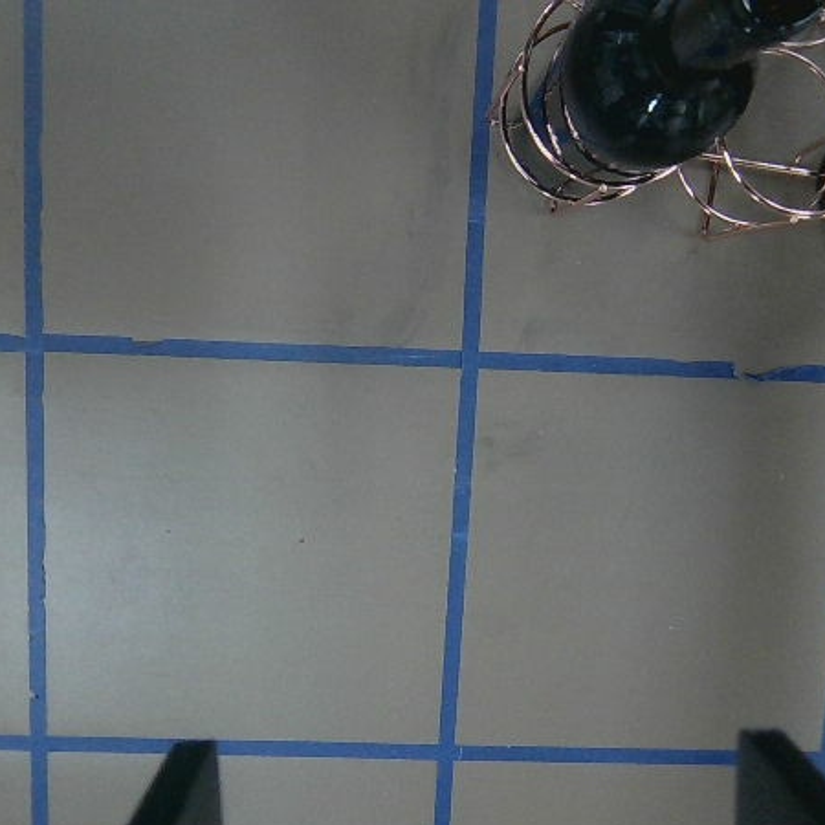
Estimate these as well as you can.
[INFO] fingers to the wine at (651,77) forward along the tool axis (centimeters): 14.9
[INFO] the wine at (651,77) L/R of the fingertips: right
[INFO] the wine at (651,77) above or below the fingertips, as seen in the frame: above
